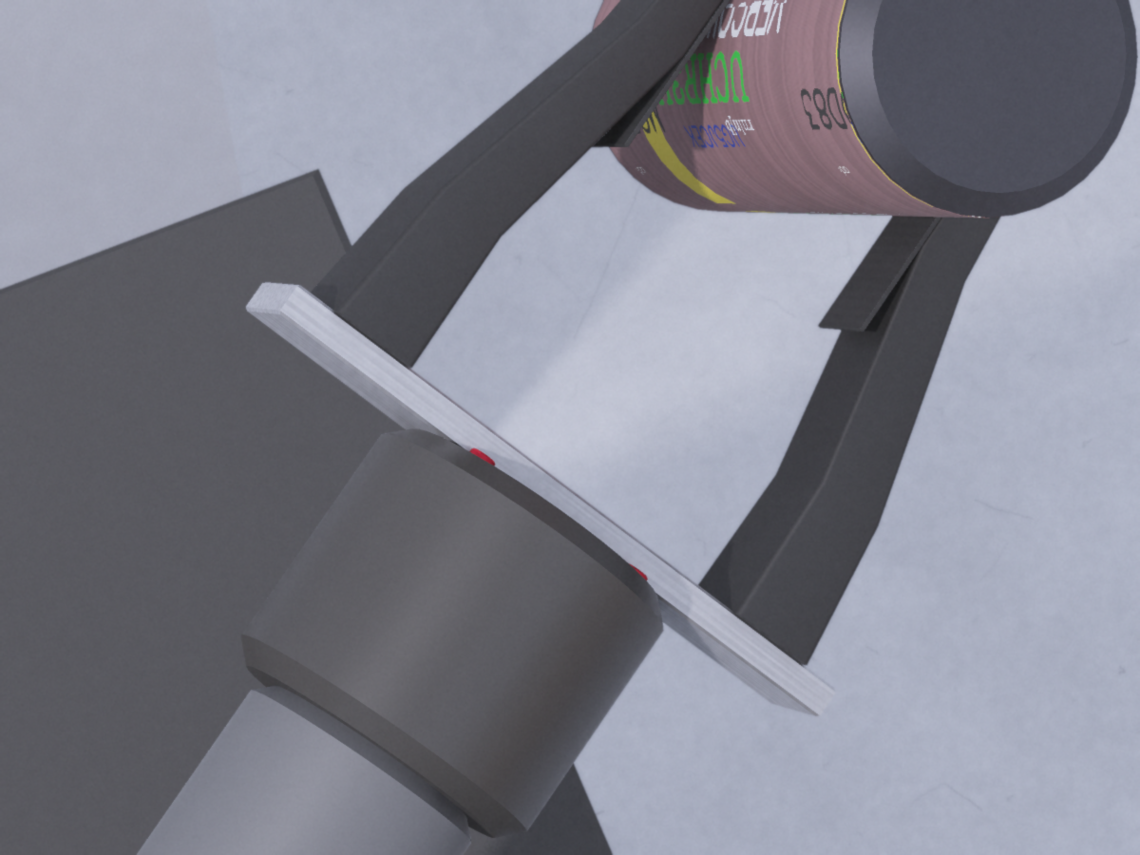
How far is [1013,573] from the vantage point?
172.9 centimetres

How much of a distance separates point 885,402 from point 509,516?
0.256ft

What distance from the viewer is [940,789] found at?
1702 millimetres

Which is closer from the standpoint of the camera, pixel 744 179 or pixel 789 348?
pixel 744 179

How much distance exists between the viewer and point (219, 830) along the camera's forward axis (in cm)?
80.3

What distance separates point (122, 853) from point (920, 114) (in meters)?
0.270

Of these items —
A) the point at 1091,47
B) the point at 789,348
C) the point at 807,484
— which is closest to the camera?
the point at 1091,47

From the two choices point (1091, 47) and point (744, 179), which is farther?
point (744, 179)

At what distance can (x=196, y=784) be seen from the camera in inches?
32.04

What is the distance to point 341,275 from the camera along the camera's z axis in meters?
0.822

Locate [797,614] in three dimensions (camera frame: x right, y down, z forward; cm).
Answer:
(3.9, 3.2, 83.6)

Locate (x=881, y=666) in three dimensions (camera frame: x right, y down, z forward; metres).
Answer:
(0.111, 0.085, 1.718)

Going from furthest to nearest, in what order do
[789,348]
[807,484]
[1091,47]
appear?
[789,348]
[807,484]
[1091,47]

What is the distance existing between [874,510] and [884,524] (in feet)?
2.945

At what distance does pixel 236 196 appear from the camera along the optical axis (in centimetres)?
135.4

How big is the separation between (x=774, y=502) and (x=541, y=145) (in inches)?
3.14

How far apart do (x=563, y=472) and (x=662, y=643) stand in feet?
0.243

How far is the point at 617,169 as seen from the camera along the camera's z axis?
178.6cm

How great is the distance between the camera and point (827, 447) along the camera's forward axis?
2.761 ft

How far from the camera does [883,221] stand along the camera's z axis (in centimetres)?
177.8

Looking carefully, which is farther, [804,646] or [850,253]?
[850,253]

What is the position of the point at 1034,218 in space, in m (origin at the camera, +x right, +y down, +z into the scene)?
(0.171, -0.077, 1.778)

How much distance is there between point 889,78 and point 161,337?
0.264 m
